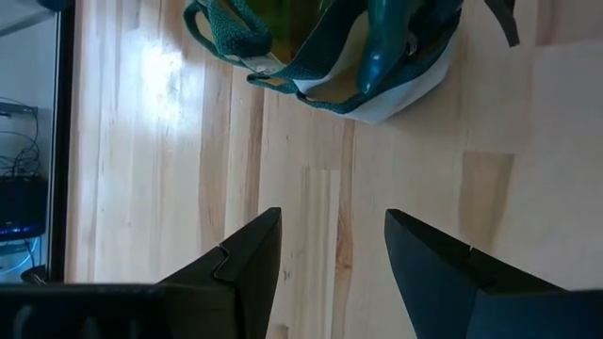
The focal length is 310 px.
How far ahead, along the approach direction, is the bag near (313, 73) from the gripper fingers? No need to be exact. 5cm
how far is the bag off the gripper line vertically in the hand cam
No need to be exact. Up by 5cm
